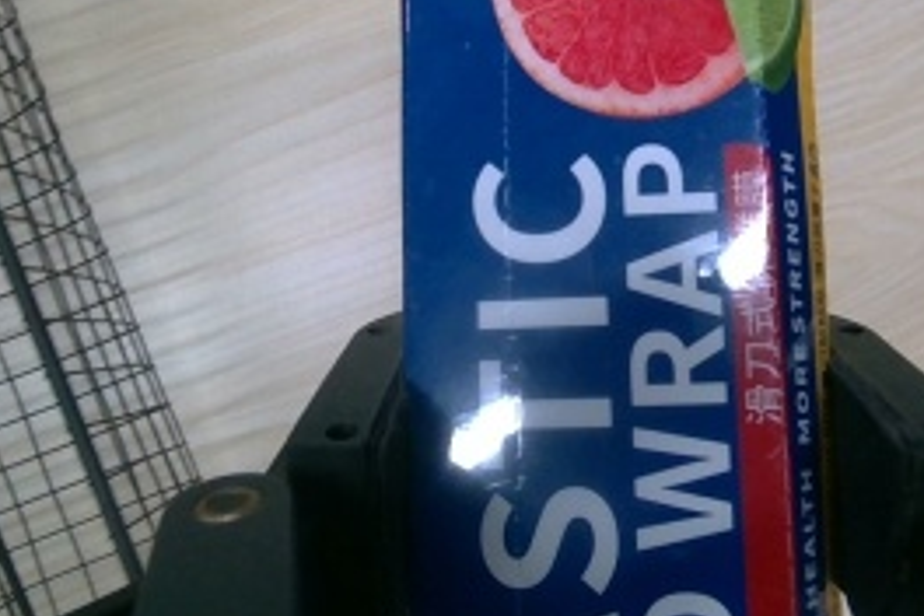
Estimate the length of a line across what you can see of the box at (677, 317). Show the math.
Physical size ≈ 4.5 cm
Opposite edges: (409, 321), (825, 315)
Apparent size = √((825 − 409)² + (321 − 315)²) = 416 px
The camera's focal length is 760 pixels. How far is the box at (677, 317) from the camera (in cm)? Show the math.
Depth = focal length × physical size / apparent size = 760 × 4.5 / 416 = 8.2 cm
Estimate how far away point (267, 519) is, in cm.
6.6
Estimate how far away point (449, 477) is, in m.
0.082
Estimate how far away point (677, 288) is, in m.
0.081
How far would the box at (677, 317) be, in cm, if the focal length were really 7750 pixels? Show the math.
Depth = focal length × physical size / apparent size = 7750 × 4.5 / 416 = 83.8 cm
